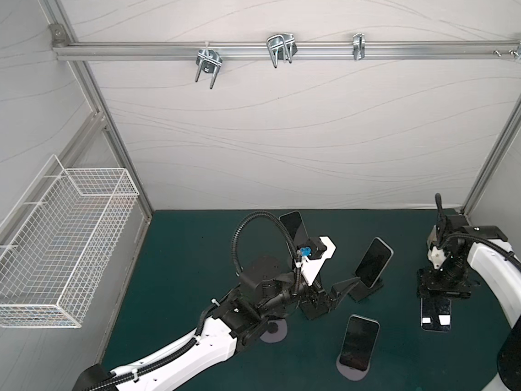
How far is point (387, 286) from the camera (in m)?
1.03
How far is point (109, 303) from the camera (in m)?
1.03
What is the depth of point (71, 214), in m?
0.78
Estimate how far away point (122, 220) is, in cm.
75.4
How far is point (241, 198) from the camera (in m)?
1.21
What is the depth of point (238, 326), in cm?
55.9
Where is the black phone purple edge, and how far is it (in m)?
(377, 252), 0.940 m
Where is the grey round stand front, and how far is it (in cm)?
(353, 373), 86.1 cm
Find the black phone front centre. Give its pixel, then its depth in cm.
(360, 343), 79.3 cm
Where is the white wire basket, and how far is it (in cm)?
(42, 264), 69.3 cm
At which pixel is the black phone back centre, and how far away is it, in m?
(292, 224), 1.020 m
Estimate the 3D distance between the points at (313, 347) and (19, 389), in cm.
64.9
